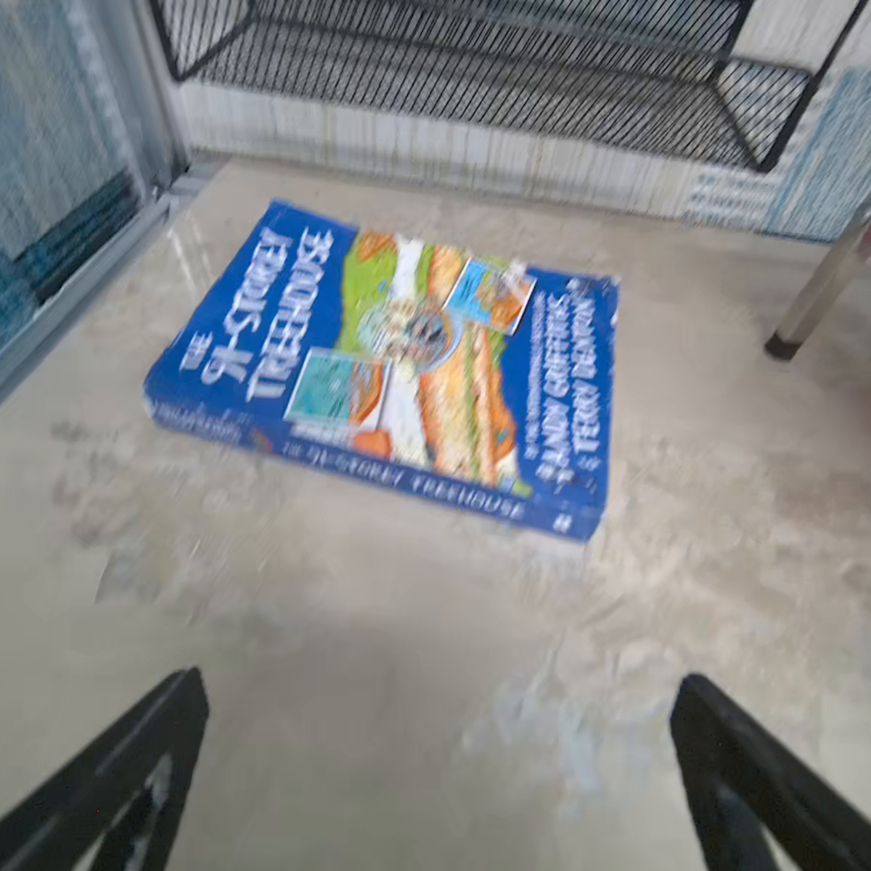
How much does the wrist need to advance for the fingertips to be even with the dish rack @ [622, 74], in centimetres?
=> 32.9
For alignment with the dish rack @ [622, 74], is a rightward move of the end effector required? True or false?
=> true
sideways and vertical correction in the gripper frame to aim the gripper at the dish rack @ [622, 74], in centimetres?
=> right: 13.1 / up: 13.7
